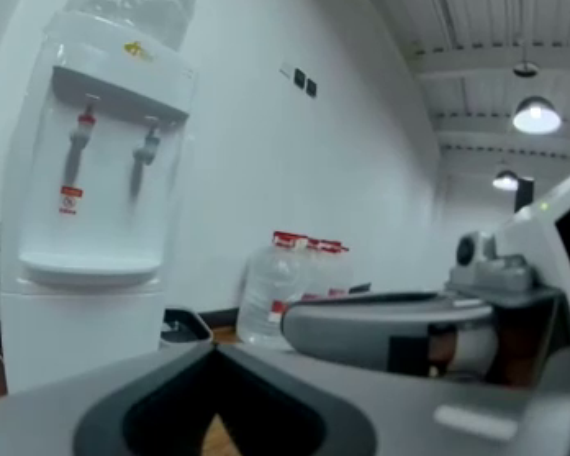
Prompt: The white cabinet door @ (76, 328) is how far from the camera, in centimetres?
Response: About 27.8 cm.

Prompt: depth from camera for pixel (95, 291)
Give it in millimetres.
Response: Estimated at 297 mm.

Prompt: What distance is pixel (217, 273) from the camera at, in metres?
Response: It's about 0.987 m away.

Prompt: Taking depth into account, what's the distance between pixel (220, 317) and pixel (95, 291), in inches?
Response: ~31.1 in

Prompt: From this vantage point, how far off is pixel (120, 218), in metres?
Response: That's 0.342 m.

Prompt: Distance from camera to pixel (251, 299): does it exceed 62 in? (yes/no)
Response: No.

